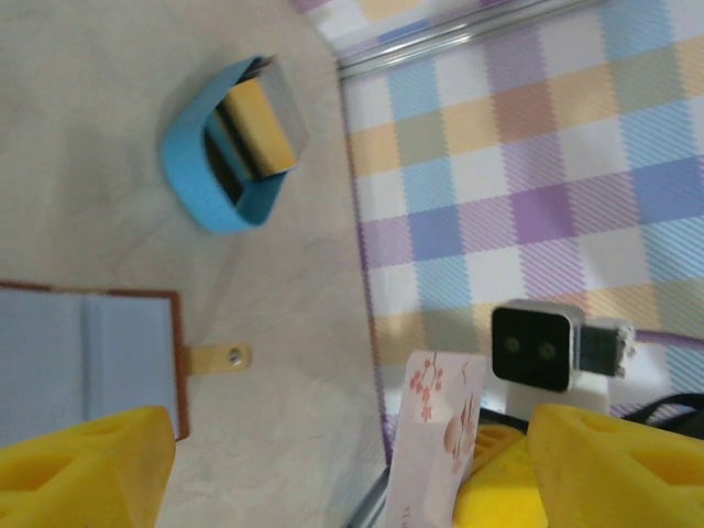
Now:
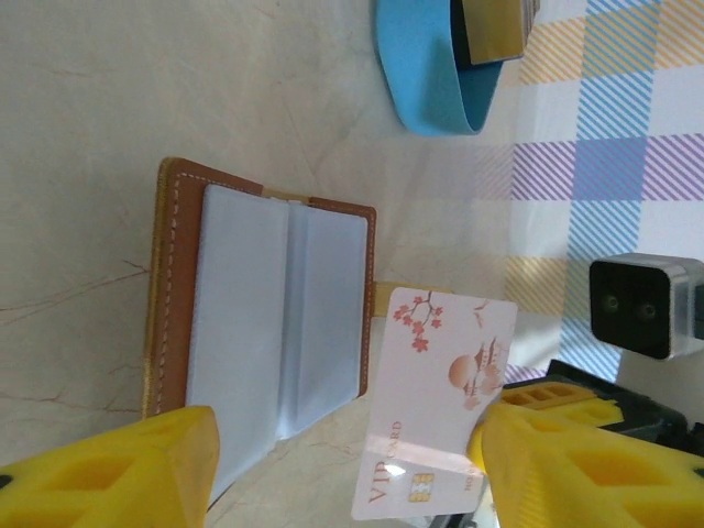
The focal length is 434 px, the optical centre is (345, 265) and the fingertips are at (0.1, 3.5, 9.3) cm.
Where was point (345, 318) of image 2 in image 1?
[154, 377]
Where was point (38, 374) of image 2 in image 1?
out of view
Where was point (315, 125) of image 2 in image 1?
[110, 240]
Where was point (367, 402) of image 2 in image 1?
[198, 444]
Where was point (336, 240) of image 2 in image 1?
[134, 319]
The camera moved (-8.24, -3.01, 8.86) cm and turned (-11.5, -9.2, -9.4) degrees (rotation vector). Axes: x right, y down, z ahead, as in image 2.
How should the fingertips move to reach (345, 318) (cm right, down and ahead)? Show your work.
In image 1: (154, 377)
Lens distortion: small
Without the rotation = (154, 377) rotated by (11.5, 9.2, 9.4) degrees = (228, 260)
Parallax in x = 228 - 345 = -117 px
Pixels from centre = 228 - 345 = -117 px
Depth = (focal length · move right - pixels from centre · move ahead) / parallax = (434 · (-8.24) - (-117) · 8.86) / (-117) = (-3576.16 - (-1036.62)) / (-117) = -2539.54 / (-117) = 21.7 cm
Right of the camera = (x - centre x) · depth / focal length = (345 - 345) · 21.7 / 434 = 0.0 cm
Down from the camera = (y - centre y) · depth / focal length = (318 - 265) · 21.7 / 434 = 2.6 cm
Offset = (right, down, depth) - fingertips = (0.0, 2.6, 21.7) - (0.1, 3.5, 9.3) = (-0.1, -0.9, 12.4) cm
Between the fingers? no
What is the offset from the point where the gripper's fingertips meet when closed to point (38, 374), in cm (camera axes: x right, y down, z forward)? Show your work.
In image 1: out of view, so can't triangulate
Estimated depth ≈ 10.4 cm
Right of the camera = (x - centre x) · depth / focal length = (38 - 345) · 10.4 / 434 = -7.4 cm
Down from the camera = (y - centre y) · depth / focal length = (374 - 265) · 10.4 / 434 = 2.6 cm
Offset = (right, down, depth) - fingertips = (-7.4, 2.6, 10.4) - (0.1, 3.5, 9.3) = (-7.5, -0.9, 1.1) cm
Between the fingers? no
